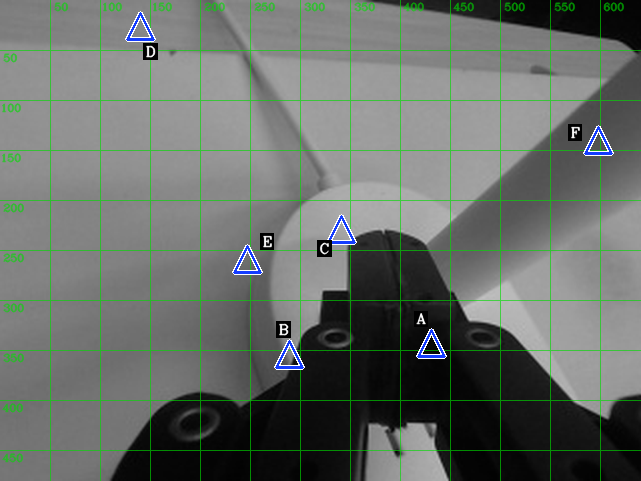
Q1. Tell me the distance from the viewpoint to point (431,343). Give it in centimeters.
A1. Roughly 7.6 cm.

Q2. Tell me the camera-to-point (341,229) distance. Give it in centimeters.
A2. About 15.3 cm from the camera.

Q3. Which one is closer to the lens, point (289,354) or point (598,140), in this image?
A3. Going with point (598,140).

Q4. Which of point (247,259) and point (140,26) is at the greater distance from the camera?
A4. I'd go with point (140,26).

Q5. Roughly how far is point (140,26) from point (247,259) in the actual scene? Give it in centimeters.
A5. Roughly 16.0 cm in a straight line.

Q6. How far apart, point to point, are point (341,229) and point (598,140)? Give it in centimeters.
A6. approx 8.8 cm

